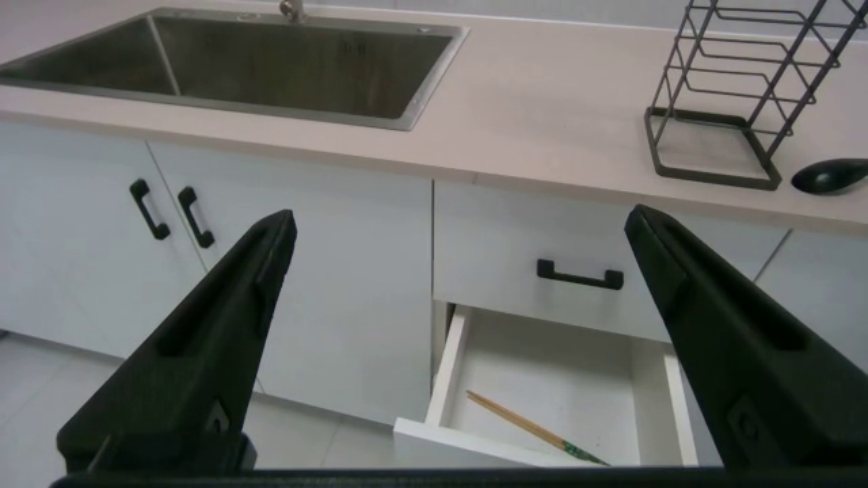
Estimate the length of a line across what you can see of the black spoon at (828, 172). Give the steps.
Actual size: about 3.5 cm
Opposite edges: (827, 160), (832, 193)
Size in pixels = sqrt((832 - 827)^2 + (193 - 160)^2) = 33 px
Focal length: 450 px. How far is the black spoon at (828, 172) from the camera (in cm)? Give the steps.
Depth = focal length * actual size / size in pixels = 450 * 3.5 / 33 = 47.7 cm
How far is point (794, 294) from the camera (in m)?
0.511
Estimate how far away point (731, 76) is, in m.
0.716
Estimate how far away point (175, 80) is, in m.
1.005
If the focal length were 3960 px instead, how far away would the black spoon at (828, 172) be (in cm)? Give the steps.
Depth = focal length * actual size / size in pixels = 3960 * 3.5 / 33 = 420.0 cm
